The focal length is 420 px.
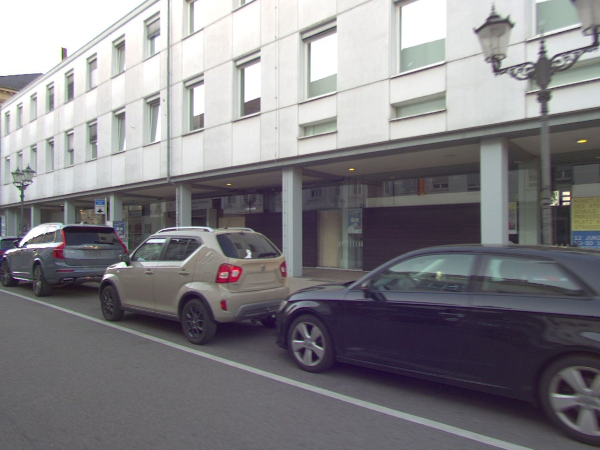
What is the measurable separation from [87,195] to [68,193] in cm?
242

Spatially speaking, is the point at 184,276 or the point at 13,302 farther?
the point at 13,302

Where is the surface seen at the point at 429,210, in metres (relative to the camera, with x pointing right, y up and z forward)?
(4.06, 0.43, 13.26)

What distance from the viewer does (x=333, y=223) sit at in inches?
634

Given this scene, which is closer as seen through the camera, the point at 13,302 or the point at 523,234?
the point at 13,302

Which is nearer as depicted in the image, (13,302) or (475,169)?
(13,302)

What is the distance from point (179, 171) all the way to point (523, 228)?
12553 millimetres

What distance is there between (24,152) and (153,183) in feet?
59.6

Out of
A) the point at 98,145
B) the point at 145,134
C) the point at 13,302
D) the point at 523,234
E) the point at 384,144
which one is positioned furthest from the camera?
the point at 98,145

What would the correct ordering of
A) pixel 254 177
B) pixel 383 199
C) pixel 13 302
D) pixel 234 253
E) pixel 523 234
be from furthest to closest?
pixel 254 177
pixel 383 199
pixel 523 234
pixel 13 302
pixel 234 253

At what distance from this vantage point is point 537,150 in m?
10.8

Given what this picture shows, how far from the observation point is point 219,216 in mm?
20696

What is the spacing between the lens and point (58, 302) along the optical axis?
9.53m

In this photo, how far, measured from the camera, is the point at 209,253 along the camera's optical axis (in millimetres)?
5843

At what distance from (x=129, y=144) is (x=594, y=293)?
20.3 metres

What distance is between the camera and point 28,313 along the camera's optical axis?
26.7 feet

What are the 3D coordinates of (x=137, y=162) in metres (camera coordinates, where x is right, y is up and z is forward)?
(-7.43, 2.76, 19.54)

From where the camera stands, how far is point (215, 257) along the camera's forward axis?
575cm

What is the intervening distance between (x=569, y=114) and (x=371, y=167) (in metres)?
5.97

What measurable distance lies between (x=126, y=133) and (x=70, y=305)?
1314cm

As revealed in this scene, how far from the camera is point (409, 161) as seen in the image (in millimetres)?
12341

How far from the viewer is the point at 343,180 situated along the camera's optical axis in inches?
617

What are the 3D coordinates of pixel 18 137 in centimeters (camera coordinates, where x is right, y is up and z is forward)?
(-2092, 630, 3182)
